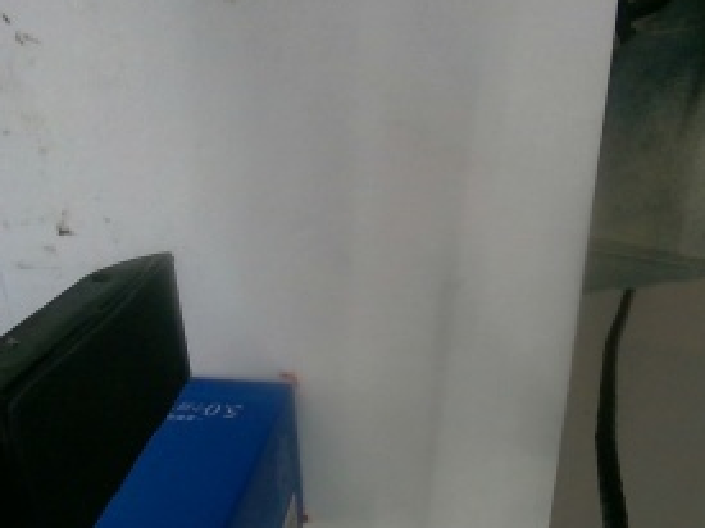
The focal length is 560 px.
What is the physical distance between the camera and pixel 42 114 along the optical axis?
0.886ft

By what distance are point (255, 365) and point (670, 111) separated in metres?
0.301

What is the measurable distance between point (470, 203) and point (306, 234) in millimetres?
79

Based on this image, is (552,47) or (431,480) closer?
(552,47)

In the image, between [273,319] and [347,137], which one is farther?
[273,319]

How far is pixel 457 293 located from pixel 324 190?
8.1 centimetres

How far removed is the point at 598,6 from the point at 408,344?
176mm

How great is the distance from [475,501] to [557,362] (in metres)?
0.098

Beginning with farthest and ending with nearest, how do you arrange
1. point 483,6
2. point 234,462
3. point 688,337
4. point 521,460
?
1. point 688,337
2. point 521,460
3. point 234,462
4. point 483,6

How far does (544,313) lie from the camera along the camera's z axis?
0.873ft

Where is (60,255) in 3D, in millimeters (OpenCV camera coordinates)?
(-147, -5, 295)

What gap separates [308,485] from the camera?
0.324 m

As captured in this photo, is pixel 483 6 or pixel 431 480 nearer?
pixel 483 6

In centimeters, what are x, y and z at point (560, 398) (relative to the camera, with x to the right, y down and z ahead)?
(10.8, 7.0, 28.1)

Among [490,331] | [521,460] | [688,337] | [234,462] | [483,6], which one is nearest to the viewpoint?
[483,6]

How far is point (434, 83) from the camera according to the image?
0.238m

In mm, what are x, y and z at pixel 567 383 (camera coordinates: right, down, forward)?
(111, 61, 278)

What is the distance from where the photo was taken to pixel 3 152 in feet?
0.919

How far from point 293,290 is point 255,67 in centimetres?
10.6

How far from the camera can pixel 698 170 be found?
13.05 inches

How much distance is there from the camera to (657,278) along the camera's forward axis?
1.214 feet

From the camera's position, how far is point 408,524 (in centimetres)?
32.4

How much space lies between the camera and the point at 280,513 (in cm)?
28.1
